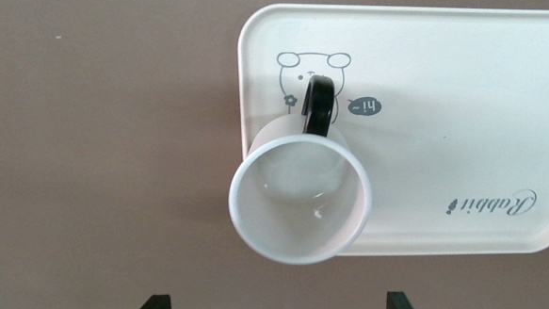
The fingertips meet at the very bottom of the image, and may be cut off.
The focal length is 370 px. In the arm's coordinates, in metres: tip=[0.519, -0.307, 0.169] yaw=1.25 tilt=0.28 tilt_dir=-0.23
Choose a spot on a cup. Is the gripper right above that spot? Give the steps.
Cup: at (299, 197)
Where the gripper would land: (286, 166)
Gap right in the image: about 0.010 m
Gap up in the image: about -0.028 m
Image right, in the arm's axes = (cos(yaw), sin(yaw)) = (cos(1.25), sin(1.25)) = (0.315, 0.949)
Image up, in the arm's axes = (-sin(yaw), cos(yaw)) = (-0.949, 0.315)
Move = gap right * image right + gap up * image up = 0.010 * (0.315, 0.949) + (-0.028) * (-0.949, 0.315) = (0.030, 0.001) m
New position = tip + move = (0.519, -0.307) + (0.030, 0.001) = (0.549, -0.306) m
Distance to move = sqrt(0.030^2 + 0.001^2) = 0.030 m
Lined up (within 0.02 m)? 0.030 >= 0.02, so no
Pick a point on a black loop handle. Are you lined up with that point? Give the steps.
Black loop handle: at (318, 102)
Where the gripper would land: (286, 166)
Gap right in the image: about 0.023 m
Gap up in the image: about 0.069 m
Image right, in the arm's axes = (cos(yaw), sin(yaw)) = (cos(1.25), sin(1.25)) = (0.315, 0.949)
Image up, in the arm's axes = (-sin(yaw), cos(yaw)) = (-0.949, 0.315)
Move = gap right * image right + gap up * image up = 0.023 * (0.315, 0.949) + 0.069 * (-0.949, 0.315) = (-0.058, 0.044) m
New position = tip + move = (0.519, -0.307) + (-0.058, 0.044) = (0.461, -0.263) m
Distance to move = sqrt((-0.058)^2 + 0.044^2) = 0.073 m
Lined up (within 0.02 m)? 0.073 >= 0.02, so no
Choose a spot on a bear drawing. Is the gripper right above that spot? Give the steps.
Bear drawing: at (298, 65)
Where the gripper would land: (286, 166)
Gap right in the image: about 0.012 m
Gap up in the image: about 0.084 m
Image right, in the arm's axes = (cos(yaw), sin(yaw)) = (cos(1.25), sin(1.25)) = (0.315, 0.949)
Image up, in the arm's axes = (-sin(yaw), cos(yaw)) = (-0.949, 0.315)
Move = gap right * image right + gap up * image up = 0.012 * (0.315, 0.949) + 0.084 * (-0.949, 0.315) = (-0.076, 0.038) m
New position = tip + move = (0.519, -0.307) + (-0.076, 0.038) = (0.443, -0.269) m
Distance to move = sqrt((-0.076)^2 + 0.038^2) = 0.085 m
Lined up (within 0.02 m)? 0.085 >= 0.02, so no
